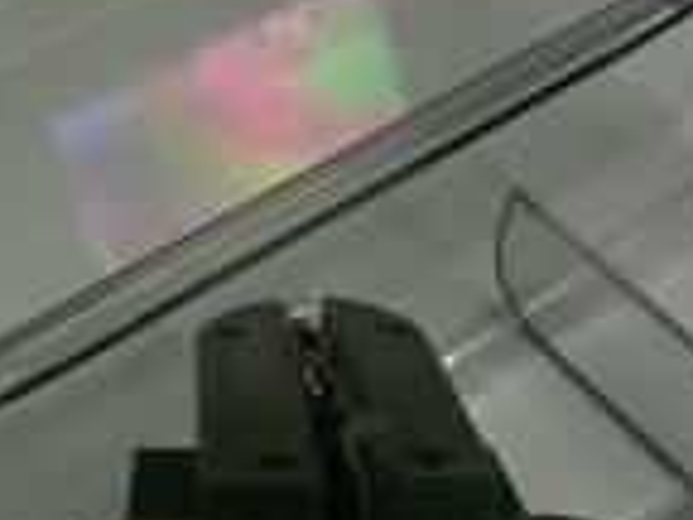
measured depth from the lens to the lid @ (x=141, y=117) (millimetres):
207
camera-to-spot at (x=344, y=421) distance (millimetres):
87
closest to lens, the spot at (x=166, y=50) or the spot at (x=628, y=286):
spot at (x=628, y=286)
